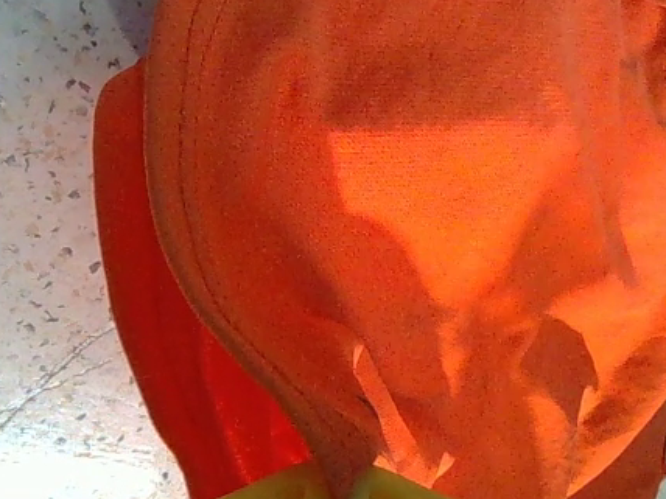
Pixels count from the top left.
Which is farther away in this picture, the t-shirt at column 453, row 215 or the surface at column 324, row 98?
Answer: The t-shirt at column 453, row 215, it's more distant.
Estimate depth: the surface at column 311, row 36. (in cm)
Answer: Depth: 17.3 centimeters.
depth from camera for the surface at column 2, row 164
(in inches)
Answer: 5.5 inches from the camera.
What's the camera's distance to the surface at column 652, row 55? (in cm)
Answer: Roughly 26.5 centimeters from the viewpoint.
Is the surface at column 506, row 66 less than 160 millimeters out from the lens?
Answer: No
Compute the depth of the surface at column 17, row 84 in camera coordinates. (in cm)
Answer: That's 13.7 centimeters.
